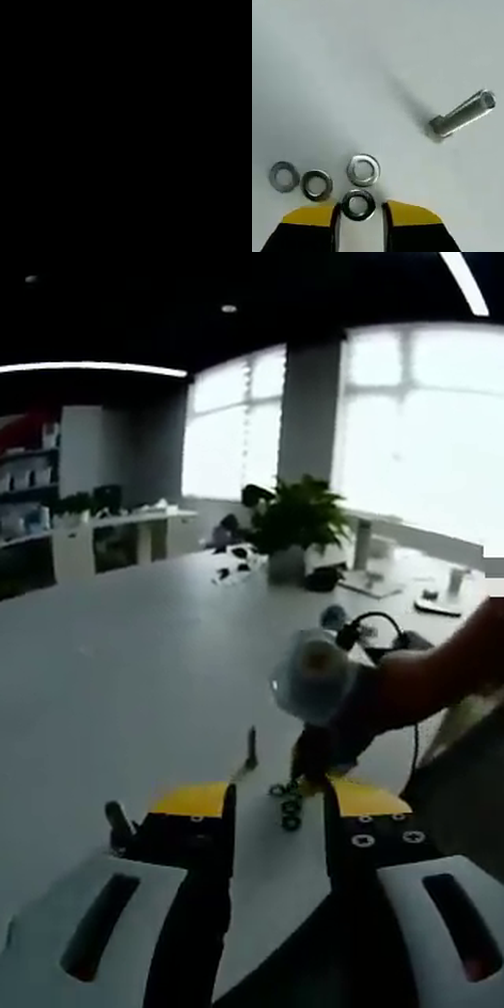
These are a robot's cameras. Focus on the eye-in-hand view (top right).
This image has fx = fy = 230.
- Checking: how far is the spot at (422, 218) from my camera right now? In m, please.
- Approx. 0.094 m.
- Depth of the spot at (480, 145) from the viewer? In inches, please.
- Approx. 5.5 in.
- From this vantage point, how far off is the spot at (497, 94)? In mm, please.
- Approx. 150 mm.
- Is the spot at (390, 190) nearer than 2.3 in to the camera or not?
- No.
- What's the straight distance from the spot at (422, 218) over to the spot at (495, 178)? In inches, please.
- Approx. 2.9 in.
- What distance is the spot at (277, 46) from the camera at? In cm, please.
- Approx. 14.2 cm.
